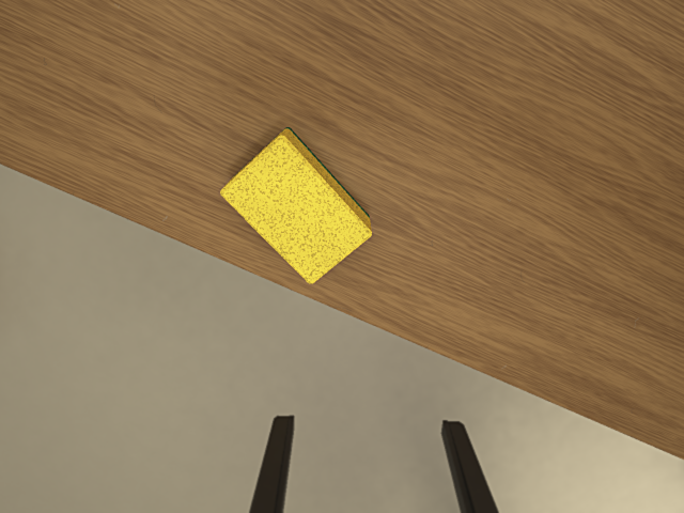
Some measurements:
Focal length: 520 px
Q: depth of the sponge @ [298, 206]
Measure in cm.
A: 33.4 cm.
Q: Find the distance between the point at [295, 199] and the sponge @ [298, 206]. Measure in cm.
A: 0.5 cm.
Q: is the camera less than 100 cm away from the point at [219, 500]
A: No.
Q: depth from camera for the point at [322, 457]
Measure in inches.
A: 60.9 in.
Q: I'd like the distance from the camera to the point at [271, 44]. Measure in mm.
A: 335 mm.
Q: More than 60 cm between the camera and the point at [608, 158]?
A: No.
